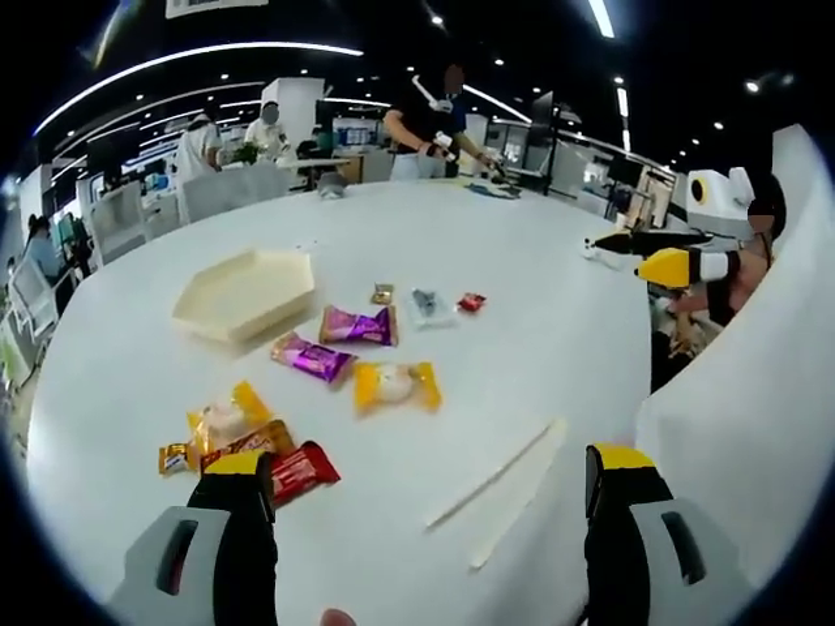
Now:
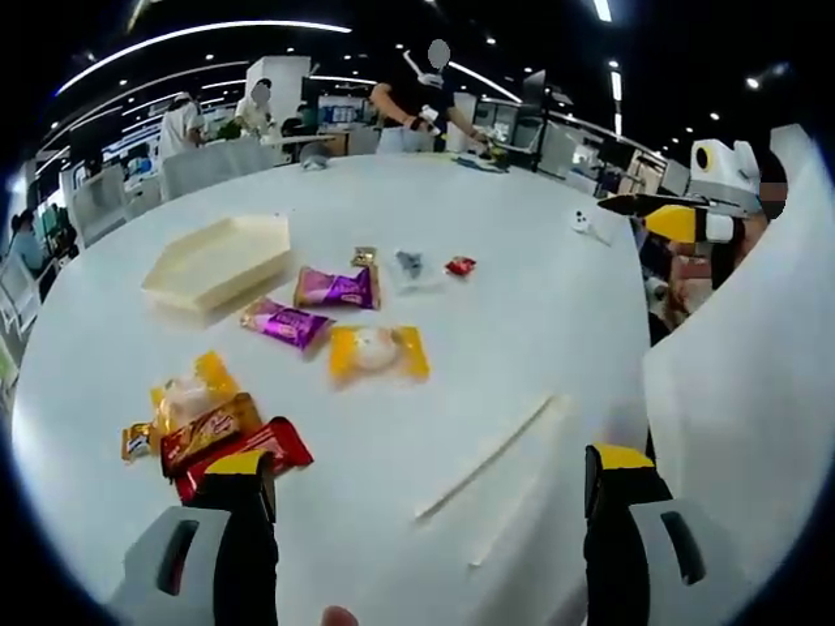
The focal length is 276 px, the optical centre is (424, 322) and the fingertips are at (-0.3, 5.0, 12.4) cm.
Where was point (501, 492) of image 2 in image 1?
[503, 504]
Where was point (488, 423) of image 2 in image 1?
[494, 446]
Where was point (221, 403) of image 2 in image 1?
[257, 428]
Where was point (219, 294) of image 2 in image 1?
[250, 328]
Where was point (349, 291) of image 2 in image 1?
[370, 330]
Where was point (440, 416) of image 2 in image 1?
[450, 441]
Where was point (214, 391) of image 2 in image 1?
[250, 418]
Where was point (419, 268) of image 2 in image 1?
[433, 306]
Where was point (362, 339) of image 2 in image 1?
[382, 375]
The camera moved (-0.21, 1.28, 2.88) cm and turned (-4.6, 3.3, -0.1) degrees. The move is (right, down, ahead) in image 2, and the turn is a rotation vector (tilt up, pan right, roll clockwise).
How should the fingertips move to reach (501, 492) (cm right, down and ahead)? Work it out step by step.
Match in image 1: (503, 504)
Lens distortion: too large to triangulate
Depth ≈ 13.9 cm
Right of the camera ≈ 4.7 cm
Down from the camera ≈ 10.2 cm
Offset = (right, down, depth) − fingertips = (4.7, 10.2, 13.9) − (-0.3, 5.0, 12.4) = (5.0, 5.2, 1.5) cm
Would the fingertips close on that exact spot? no
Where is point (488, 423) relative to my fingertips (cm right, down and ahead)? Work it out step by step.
Match in image 1: (494, 446)
Lens distortion: too large to triangulate
Depth ≈ 17.7 cm
Right of the camera ≈ 4.4 cm
Down from the camera ≈ 6.9 cm
Offset = (right, down, depth) − fingertips = (4.4, 6.9, 17.7) − (-0.3, 5.0, 12.4) = (4.7, 1.9, 5.3) cm
Would the fingertips close on that exact spot? no
